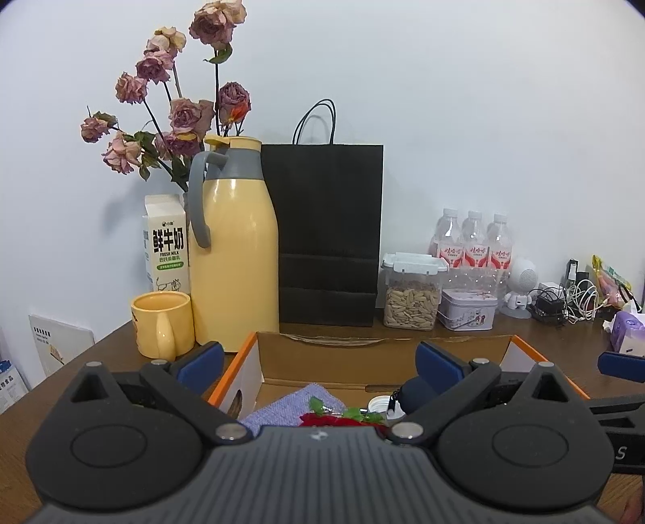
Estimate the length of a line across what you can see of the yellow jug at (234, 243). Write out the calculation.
Real size ≈ 13.1 cm
Edge pixels: (188, 243), (278, 243)
Size in pixels = 278 - 188 = 90 px
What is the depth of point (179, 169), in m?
0.505
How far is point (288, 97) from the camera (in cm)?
57.7
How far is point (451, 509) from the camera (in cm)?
3.5
